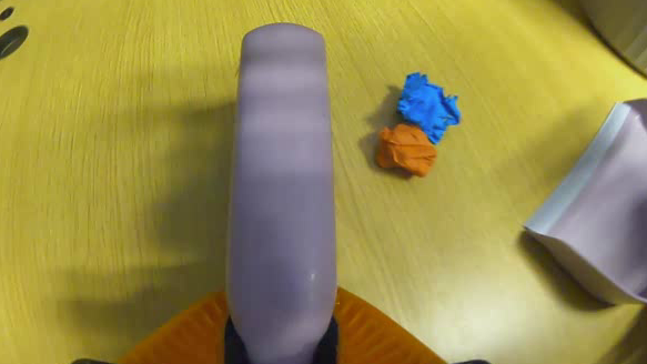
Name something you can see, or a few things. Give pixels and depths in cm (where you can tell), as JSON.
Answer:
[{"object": "pale lilac broom", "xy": [280, 168], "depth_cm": 11.7}, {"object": "blue paper ball", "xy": [428, 105], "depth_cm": 21.6}, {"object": "dustpan", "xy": [633, 206]}, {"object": "yellow desktop", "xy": [100, 168], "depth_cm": 20.0}]

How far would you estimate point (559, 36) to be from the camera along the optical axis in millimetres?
289

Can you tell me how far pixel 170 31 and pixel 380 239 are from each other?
0.789 ft

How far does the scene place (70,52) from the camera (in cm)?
23.2

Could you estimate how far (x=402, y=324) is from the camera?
0.609 ft

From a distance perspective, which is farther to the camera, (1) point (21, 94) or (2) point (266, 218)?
(1) point (21, 94)

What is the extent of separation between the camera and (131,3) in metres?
0.257

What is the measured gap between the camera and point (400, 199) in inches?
8.38

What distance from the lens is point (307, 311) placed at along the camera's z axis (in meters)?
0.106

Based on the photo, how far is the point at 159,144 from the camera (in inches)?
8.27

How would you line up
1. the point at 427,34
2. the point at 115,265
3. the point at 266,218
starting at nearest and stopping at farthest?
the point at 266,218 → the point at 115,265 → the point at 427,34

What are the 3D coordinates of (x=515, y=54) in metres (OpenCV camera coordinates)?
(0.178, -0.120, 0.269)

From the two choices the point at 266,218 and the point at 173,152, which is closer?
the point at 266,218

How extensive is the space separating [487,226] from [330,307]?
14.2cm

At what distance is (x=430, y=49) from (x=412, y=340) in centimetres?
24.3

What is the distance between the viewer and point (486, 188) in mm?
220

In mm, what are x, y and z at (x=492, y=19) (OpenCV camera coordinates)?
(171, -169, 284)

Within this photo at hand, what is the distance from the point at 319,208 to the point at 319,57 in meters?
0.069
